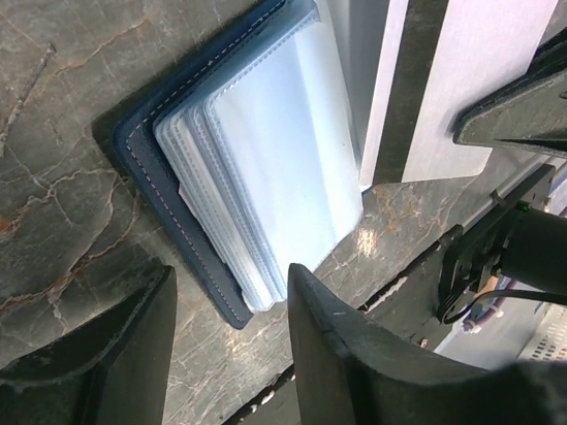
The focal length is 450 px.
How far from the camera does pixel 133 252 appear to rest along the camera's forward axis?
5.33 inches

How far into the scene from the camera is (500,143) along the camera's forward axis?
0.181 m

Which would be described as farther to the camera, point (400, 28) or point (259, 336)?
point (259, 336)

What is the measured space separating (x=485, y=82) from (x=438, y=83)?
0.018 meters

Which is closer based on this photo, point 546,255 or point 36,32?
point 36,32

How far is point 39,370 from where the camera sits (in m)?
0.064

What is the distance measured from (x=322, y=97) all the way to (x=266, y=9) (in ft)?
0.108

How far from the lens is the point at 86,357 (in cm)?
7.3

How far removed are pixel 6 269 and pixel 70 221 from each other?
0.79 inches

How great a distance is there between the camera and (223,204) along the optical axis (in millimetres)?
138

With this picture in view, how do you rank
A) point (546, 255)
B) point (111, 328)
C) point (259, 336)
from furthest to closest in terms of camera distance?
point (546, 255) → point (259, 336) → point (111, 328)

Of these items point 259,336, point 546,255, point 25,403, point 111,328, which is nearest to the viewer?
point 25,403

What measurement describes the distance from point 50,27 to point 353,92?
109mm

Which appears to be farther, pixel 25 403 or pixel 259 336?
pixel 259 336

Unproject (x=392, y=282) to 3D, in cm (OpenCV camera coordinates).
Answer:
(6.9, 4.5, 29.4)

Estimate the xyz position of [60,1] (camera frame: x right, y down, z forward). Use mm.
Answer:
(-51, -49, 98)

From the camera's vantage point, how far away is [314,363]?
0.316ft

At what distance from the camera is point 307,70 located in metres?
0.142

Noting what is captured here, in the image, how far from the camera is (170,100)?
0.122 metres

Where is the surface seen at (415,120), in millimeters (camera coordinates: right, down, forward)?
(49, -35, 175)

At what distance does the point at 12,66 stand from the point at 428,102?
5.37 inches

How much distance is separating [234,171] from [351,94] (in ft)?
0.215

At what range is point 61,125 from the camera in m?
0.107
